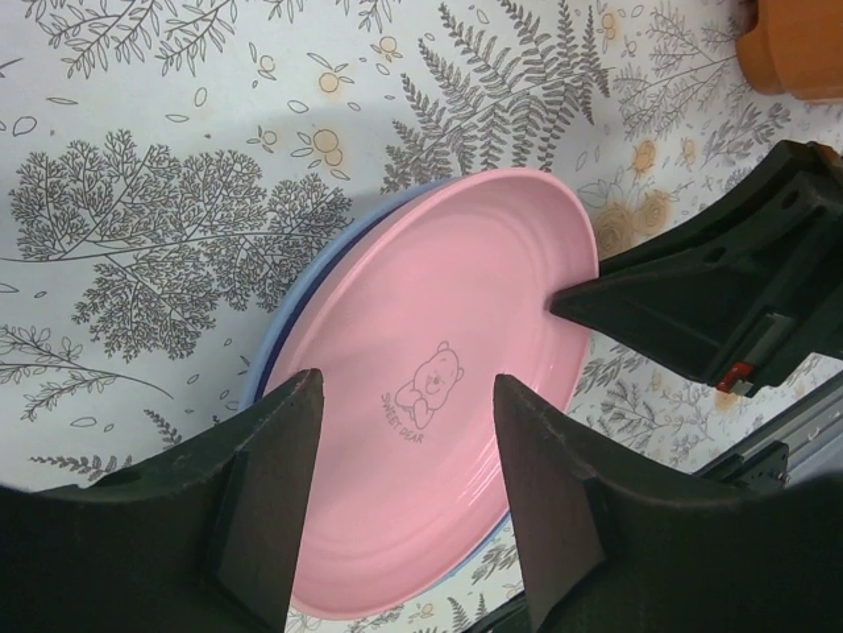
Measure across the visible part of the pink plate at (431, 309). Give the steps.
Real size ≈ 18.4 cm
Edges: (293, 604), (541, 172)
Size in the image = √((541 − 293)² + (604 − 172)²) = 498 px
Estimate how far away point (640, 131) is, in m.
0.318
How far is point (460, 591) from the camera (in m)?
0.339
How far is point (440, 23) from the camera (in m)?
0.238
